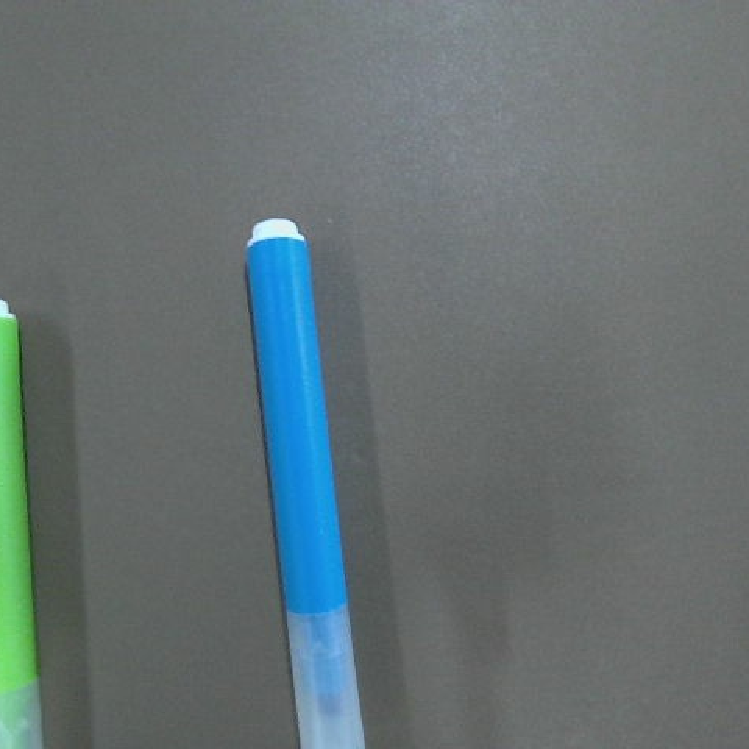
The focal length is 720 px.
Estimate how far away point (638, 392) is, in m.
0.19
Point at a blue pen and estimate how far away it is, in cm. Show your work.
Pixel: (326, 701)
Endpoints: (272, 488), (332, 482)
Size in the image = √((332 - 272)² + (488 - 482)²) = 60 px
Physical size ≈ 1.5 cm
Distance = focal length × physical size / size in the image = 720 × 1.5 / 60 = 18.0 cm
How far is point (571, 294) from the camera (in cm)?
19.0
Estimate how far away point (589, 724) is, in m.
0.18
